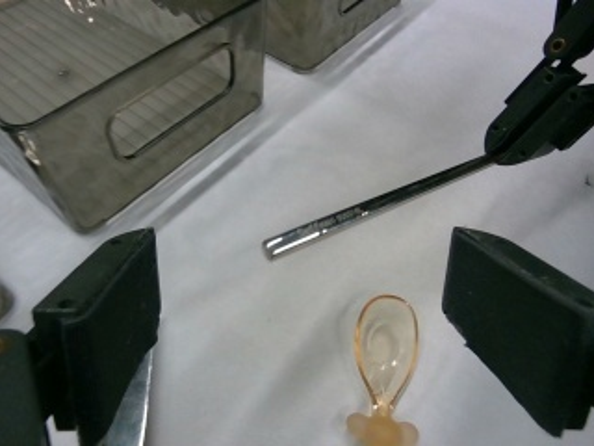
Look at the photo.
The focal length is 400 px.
What is the Euclidean distance between the surface at (518, 75) and the surface at (292, 95)? Measure in cm. No need to be exact. Write numbers in words. -> eighteen centimetres
What is the Euclidean distance between the surface at (405, 162) and the surface at (396, 82)? Measure in cm. No need to be exact. Write numbers in words. -> eight centimetres
What is the Euclidean distance between the surface at (587, 197) and the surface at (466, 32)? Measure in cm. No need to be exact. Write numbers in words. -> eighteen centimetres
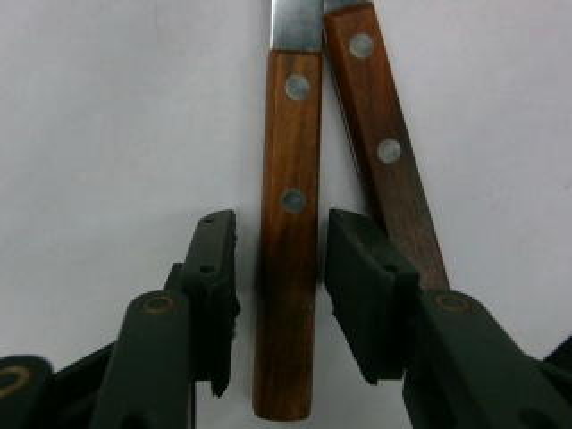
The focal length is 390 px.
What is the Euclidean distance between the surface at (417, 315) and the surface at (522, 188)? Measure in cm. No need to be exact. Write numbers in words. -> seven centimetres
What is the Euclidean distance between the surface at (252, 133) and the surface at (263, 276)? Measure in cm. No need to be exact. Write numbers in words. -> four centimetres
What is the Euclidean distance between the surface at (72, 16) and the surface at (147, 233)? Measure in cm. No need to be exact. Write numbers in words. -> six centimetres
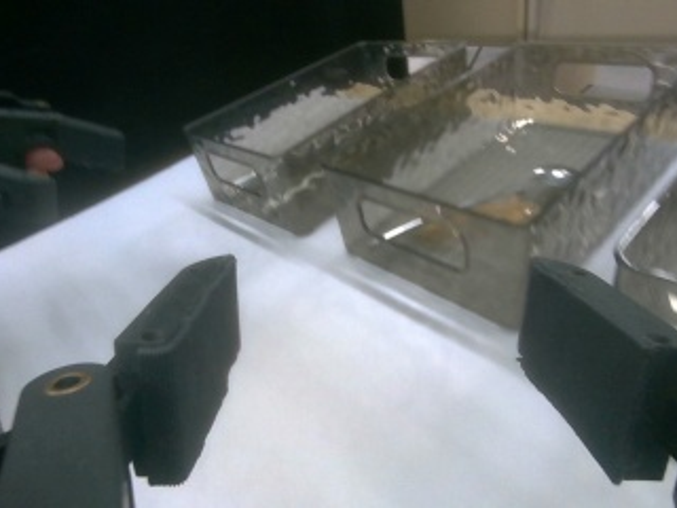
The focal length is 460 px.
What is the Euclidean distance between the surface at (646, 335) and the surface at (570, 257)? Measure in cm. No need to be exact. Write numbers in words. -> twenty-two centimetres
What is the Euclidean distance between the surface at (233, 117) and the surface at (271, 185)? Measure in cm. No need to be exact. Write numbers in words. -> fourteen centimetres
What is the Euclidean distance between the surface at (483, 354) and the surface at (132, 377)? Measure in cm. No need to be exact. Write numbers in words. -> twenty-two centimetres
